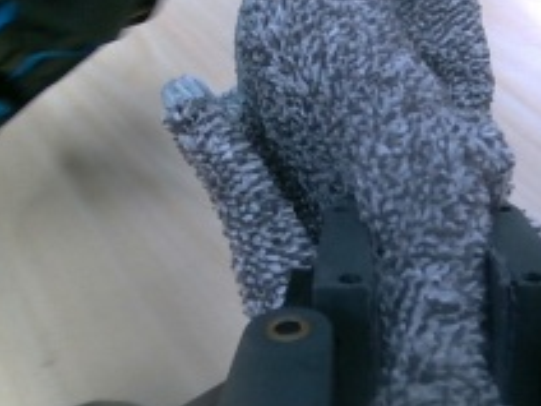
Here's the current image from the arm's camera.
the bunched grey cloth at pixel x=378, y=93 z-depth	3.7 inches
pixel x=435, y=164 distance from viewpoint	3.5 inches
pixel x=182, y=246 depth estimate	9.3 inches
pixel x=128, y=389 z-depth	8.1 inches
